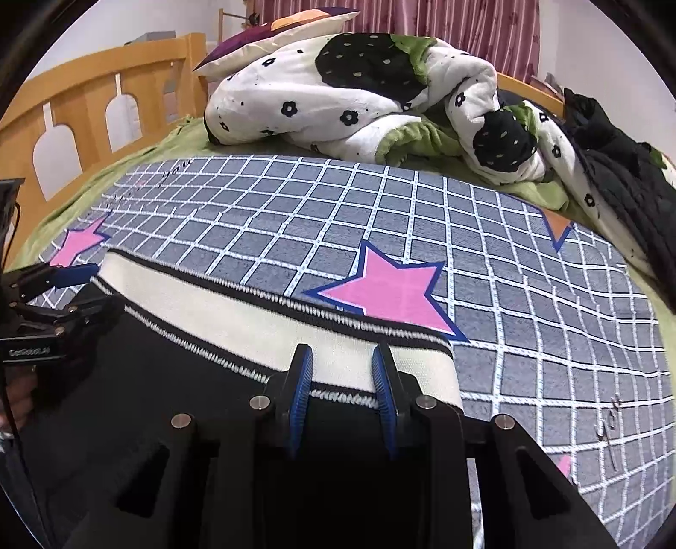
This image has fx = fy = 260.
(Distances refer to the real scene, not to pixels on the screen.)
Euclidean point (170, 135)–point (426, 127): 0.782 m
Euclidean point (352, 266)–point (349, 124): 0.249 m
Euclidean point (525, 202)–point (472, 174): 0.120 m
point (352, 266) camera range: 0.227 m
